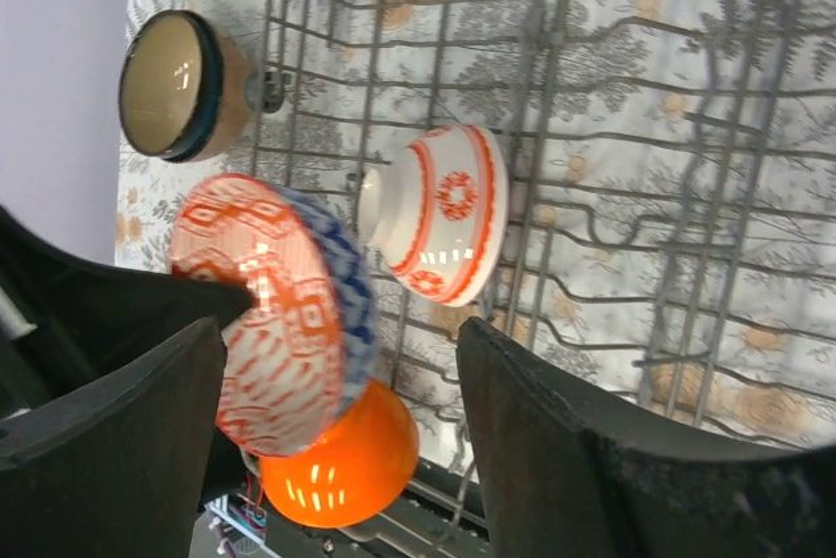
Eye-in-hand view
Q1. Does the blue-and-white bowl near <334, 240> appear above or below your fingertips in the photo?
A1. Above.

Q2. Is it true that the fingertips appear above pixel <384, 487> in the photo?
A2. Yes.

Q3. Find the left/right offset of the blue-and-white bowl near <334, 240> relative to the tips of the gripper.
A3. Left: 0.2cm.

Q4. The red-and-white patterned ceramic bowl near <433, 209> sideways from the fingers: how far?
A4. Right: 5.0cm.

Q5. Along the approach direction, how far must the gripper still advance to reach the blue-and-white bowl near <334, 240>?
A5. Approximately 5.2cm.

